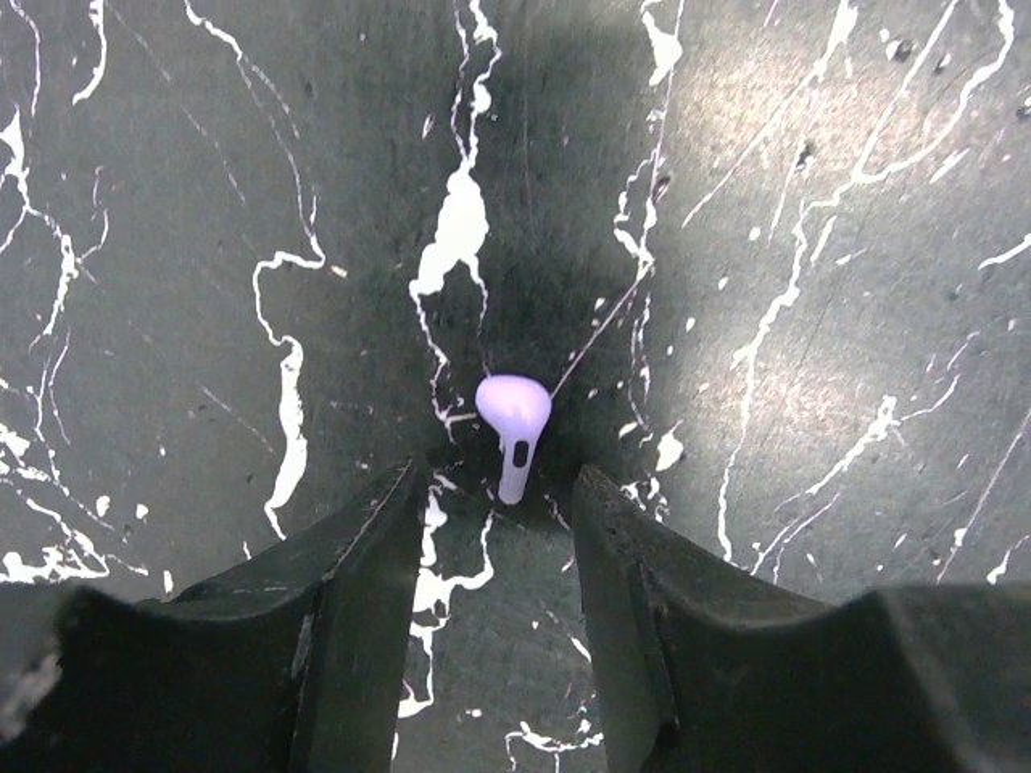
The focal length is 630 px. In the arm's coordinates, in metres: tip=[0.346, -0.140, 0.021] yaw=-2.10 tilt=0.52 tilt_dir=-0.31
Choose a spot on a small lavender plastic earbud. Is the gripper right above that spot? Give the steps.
Small lavender plastic earbud: pixel (513, 403)
Spot straight below the gripper: (498, 463)
Gap right in the picture ≈ 0.005 m
Gap up in the picture ≈ 0.020 m
Picture right, in the arm's axes = (cos(yaw), sin(yaw)) = (cos(-2.10), sin(-2.10)) = (-0.505, -0.863)
Picture up, in the arm's axes = (-sin(yaw), cos(yaw)) = (0.863, -0.505)
Move = gap right · picture right + gap up · picture up = 0.005 · (-0.505, -0.863) + 0.020 · (0.863, -0.505) = (0.015, -0.014) m
Target = tip + move = (0.346, -0.140) + (0.015, -0.014) = (0.361, -0.154) m
Length of the move = √(0.015² + (-0.014)²) = 0.021 m
Lined up (within 0.02 m)? 0.021 ≥ 0.02, so no
